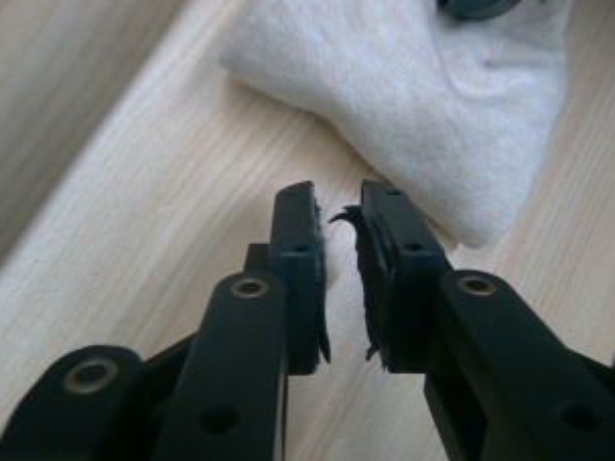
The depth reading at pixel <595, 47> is 5.9 in.
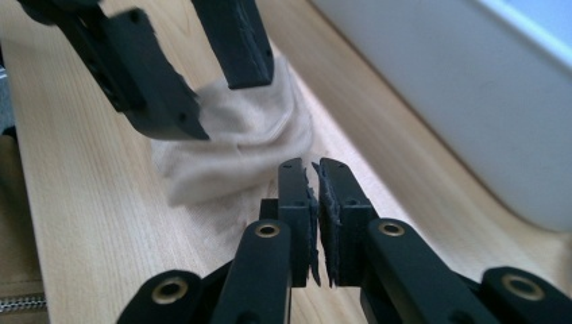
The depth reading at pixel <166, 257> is 5.8 in.
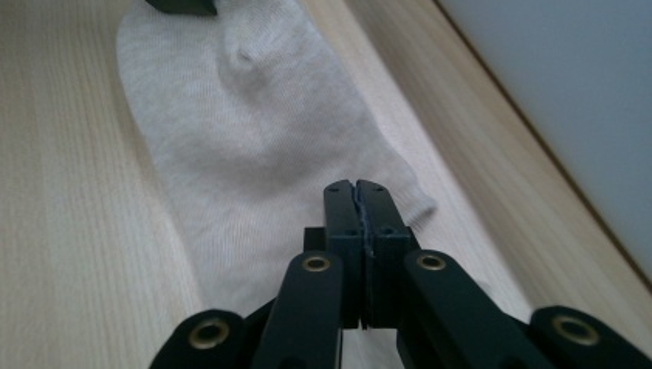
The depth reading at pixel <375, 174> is 5.1 in.
